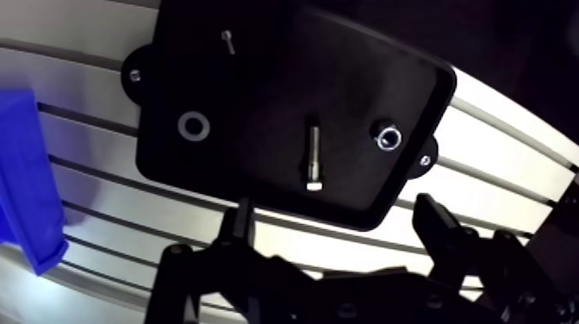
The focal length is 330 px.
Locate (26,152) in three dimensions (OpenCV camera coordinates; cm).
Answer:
(-20.2, -1.0, 21.0)

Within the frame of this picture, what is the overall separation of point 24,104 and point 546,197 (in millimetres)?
512

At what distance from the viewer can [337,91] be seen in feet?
0.71

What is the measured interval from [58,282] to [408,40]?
441mm

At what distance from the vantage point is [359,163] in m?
0.24

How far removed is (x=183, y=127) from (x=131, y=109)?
0.144 ft

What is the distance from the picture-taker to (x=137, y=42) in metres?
0.20

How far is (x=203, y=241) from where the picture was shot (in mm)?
299

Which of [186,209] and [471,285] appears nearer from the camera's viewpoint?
[186,209]

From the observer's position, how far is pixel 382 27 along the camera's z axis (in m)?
0.19

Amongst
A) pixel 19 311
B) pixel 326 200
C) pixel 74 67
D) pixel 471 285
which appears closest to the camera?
pixel 74 67

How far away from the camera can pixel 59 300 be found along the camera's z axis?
13.59 inches

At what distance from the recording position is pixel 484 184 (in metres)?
0.27

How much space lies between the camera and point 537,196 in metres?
0.28

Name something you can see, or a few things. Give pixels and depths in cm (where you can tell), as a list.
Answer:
- washer (194, 126): 22.7 cm
- black tray (258, 94): 21.7 cm
- shiny ring (389, 138)
- small screw (227, 40): 19.4 cm

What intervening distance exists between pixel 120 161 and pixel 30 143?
0.08 meters

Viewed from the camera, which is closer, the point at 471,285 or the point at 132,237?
the point at 132,237

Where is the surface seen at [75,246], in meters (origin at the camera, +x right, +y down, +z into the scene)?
(-0.221, 0.089, 0.306)
